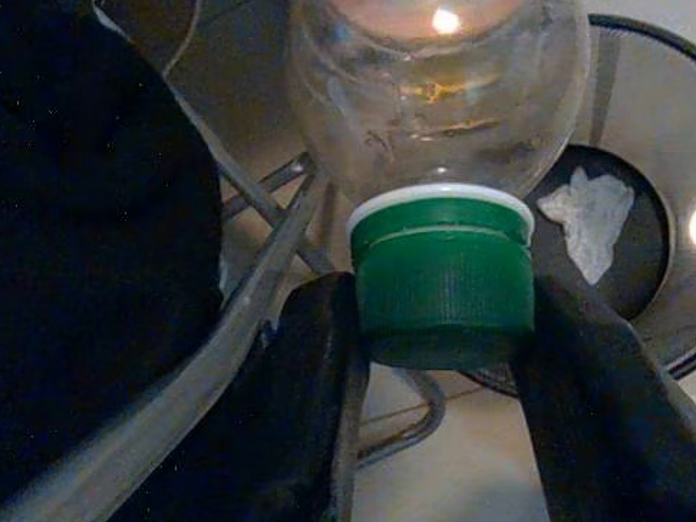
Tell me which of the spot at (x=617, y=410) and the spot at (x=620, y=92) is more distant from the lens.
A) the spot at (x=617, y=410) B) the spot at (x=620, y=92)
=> B
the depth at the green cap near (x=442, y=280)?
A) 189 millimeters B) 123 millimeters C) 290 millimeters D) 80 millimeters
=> D
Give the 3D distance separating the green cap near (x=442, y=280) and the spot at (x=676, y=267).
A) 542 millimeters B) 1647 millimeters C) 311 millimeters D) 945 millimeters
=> A
